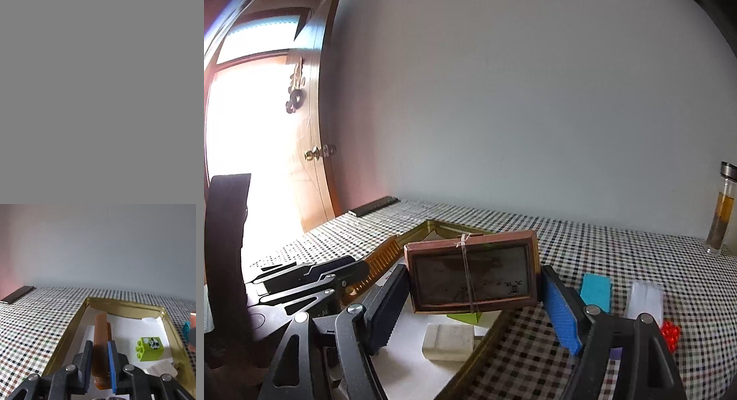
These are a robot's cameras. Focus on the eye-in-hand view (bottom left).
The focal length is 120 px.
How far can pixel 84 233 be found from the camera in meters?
0.413

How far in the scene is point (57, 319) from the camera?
293 millimetres

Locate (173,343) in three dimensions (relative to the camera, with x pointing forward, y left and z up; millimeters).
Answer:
(188, -141, -76)

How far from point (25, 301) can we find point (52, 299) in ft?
0.343

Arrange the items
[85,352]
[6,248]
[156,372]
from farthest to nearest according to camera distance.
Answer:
1. [6,248]
2. [156,372]
3. [85,352]

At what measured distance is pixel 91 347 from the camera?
0.107 m

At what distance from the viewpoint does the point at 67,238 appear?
16.88 inches

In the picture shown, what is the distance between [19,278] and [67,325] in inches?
17.76

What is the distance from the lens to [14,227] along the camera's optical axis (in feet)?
1.339

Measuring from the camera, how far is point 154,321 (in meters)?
0.276

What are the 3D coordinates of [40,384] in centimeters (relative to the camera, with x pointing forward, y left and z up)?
(6.0, 3.8, -5.3)

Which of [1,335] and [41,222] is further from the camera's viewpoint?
[41,222]

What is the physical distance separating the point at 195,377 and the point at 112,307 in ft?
0.813

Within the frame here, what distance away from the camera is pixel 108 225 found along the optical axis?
390 millimetres

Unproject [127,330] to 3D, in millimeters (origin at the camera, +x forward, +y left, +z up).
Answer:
(257, -66, -62)

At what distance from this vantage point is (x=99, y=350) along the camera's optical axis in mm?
113

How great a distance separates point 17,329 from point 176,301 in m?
0.557

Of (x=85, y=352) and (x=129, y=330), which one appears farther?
(x=129, y=330)

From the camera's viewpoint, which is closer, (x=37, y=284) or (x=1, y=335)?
(x=1, y=335)

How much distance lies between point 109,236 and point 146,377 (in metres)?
0.455

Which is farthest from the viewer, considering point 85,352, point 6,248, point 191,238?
point 6,248

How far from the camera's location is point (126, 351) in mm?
203

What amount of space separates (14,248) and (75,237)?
1.064ft
